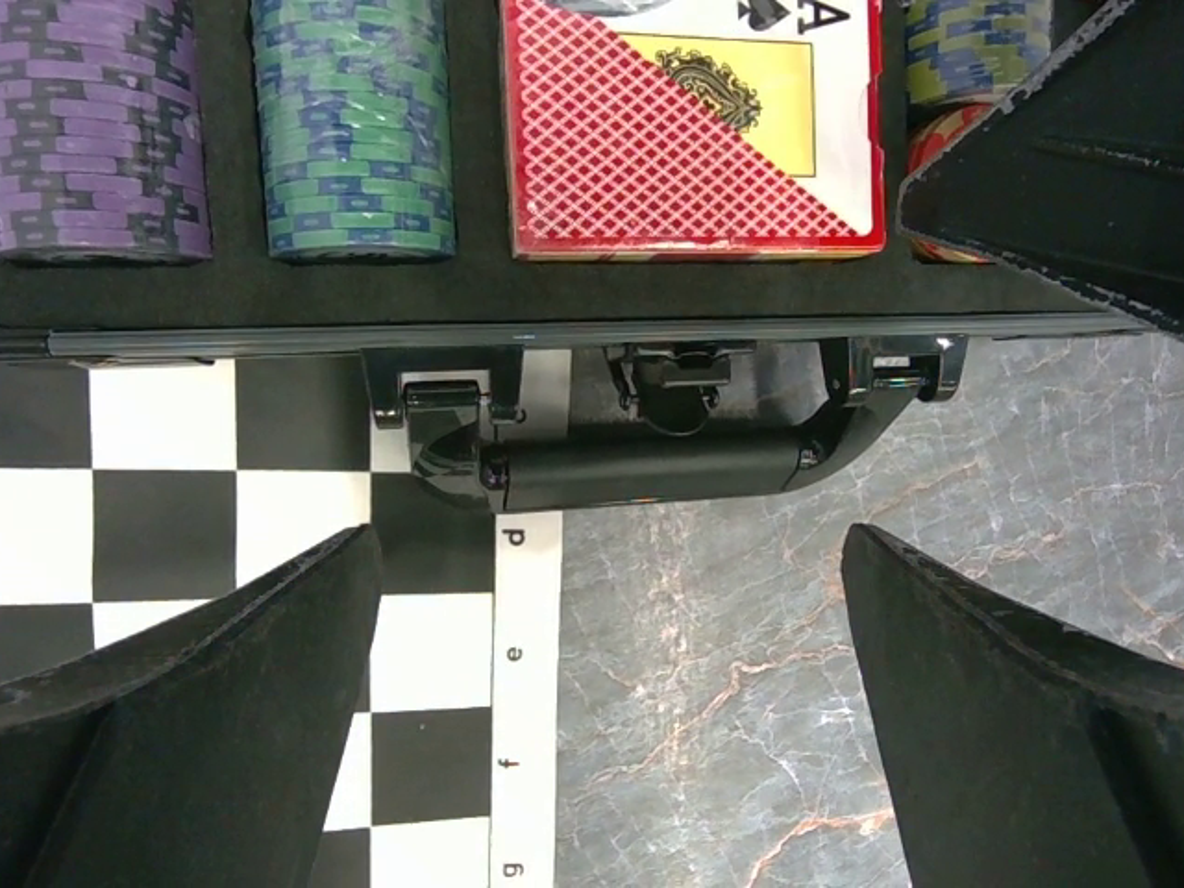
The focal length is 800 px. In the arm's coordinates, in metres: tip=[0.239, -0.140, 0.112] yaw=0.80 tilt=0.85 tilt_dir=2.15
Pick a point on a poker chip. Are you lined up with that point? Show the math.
Poker chip: at (82, 63)
Spot straight below the gripper: (547, 496)
Gap right in the picture ≈ -0.093 m
Gap up in the picture ≈ 0.090 m
Picture right, in the arm's axes = (cos(yaw), sin(yaw)) = (cos(0.80), sin(0.80)) = (0.697, 0.717)
Picture up, in the arm's axes = (-sin(yaw), cos(yaw)) = (-0.717, 0.697)
Move = gap right × picture right + gap up × picture up = -0.093 × (0.697, 0.717) + 0.090 × (-0.717, 0.697) = (-0.129, -0.004) m
New position = tip + move = (0.239, -0.140) + (-0.129, -0.004) = (0.110, -0.144) m
Length of the move = √((-0.129)² + (-0.004)²) = 0.129 m
Lined up (within 0.02 m)? 0.129 ≥ 0.02, so no
